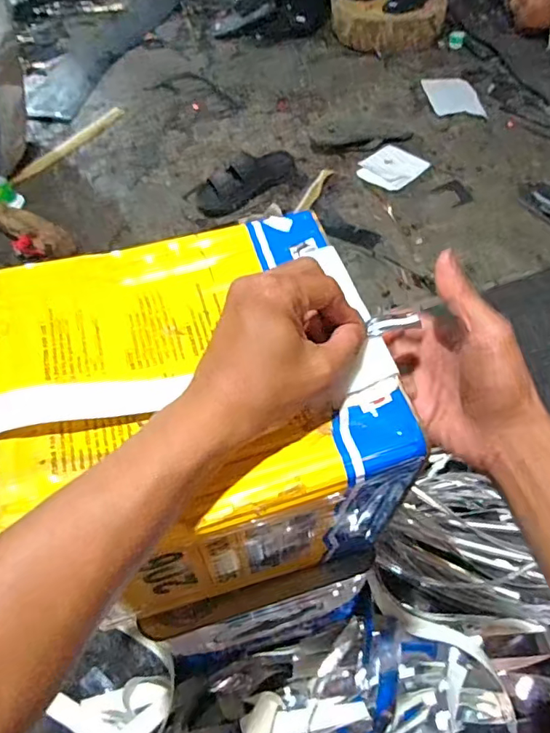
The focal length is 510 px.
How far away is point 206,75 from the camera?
157.3cm

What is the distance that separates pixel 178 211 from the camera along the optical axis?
1.23 m

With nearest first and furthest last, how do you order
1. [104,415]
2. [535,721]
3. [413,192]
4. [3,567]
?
[3,567] → [104,415] → [535,721] → [413,192]

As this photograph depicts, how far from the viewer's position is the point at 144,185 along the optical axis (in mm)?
1293

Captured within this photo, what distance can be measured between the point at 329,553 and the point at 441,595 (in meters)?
0.32

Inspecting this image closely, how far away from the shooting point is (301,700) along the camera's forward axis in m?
0.61

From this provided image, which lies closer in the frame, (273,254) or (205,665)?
(273,254)

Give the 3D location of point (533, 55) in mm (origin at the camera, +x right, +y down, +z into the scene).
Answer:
(737, -882, 1505)

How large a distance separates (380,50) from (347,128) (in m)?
0.34

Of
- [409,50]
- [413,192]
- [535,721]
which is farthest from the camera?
[409,50]

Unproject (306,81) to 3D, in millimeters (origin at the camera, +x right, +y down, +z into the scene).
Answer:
(91, -810, 1513)

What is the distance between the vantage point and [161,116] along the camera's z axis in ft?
4.79

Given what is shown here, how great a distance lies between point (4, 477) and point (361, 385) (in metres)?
0.22

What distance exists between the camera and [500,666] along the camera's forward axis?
0.63 metres

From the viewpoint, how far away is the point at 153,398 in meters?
0.34

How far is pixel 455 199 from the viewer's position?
46.01 inches

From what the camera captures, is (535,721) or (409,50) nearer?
(535,721)

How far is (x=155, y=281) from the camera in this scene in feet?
1.32

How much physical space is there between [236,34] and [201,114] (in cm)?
40.7

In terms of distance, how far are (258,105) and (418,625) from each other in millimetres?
1365

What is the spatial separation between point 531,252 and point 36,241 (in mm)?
1023

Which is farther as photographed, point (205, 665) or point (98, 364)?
point (205, 665)

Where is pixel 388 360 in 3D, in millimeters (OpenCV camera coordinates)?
(75, -4, 339)
